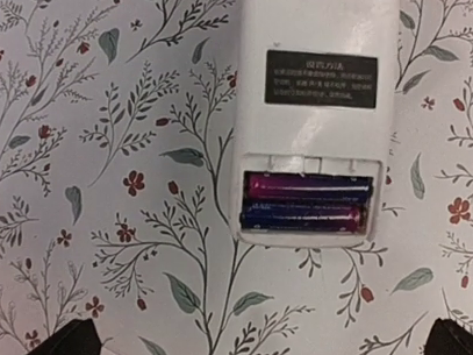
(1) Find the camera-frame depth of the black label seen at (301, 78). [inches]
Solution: Approximately 4.8 inches.
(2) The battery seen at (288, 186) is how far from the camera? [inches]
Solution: Approximately 5.0 inches.
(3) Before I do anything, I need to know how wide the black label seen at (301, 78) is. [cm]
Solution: Approximately 1.6 centimeters.
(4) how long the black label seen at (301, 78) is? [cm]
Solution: Approximately 3.6 centimeters.
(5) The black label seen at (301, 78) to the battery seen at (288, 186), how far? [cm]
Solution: Approximately 3.5 centimeters.
